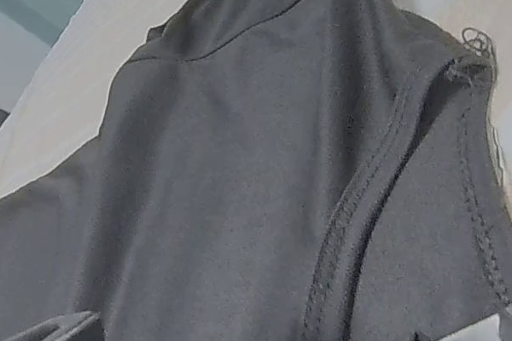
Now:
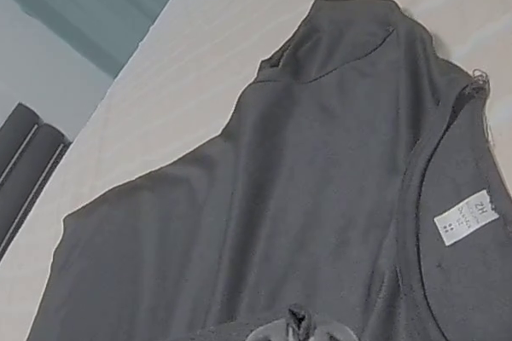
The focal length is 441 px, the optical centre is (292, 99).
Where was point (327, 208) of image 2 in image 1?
[197, 287]
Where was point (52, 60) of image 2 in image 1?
[1, 40]
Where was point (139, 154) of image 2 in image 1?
[36, 154]
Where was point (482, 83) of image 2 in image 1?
[480, 56]
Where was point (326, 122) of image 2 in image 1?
[214, 123]
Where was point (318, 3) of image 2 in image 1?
out of view
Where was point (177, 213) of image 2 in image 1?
[43, 248]
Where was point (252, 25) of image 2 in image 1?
out of view
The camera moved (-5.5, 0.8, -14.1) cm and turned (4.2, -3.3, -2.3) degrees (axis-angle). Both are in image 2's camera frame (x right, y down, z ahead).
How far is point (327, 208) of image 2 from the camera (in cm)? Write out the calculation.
In image 1: (197, 287)
Lens distortion: too large to triangulate
Depth ≈ 29.9 cm
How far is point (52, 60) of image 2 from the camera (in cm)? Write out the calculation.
In image 1: (1, 40)
Lens distortion: too large to triangulate
Depth ≈ 243.8 cm
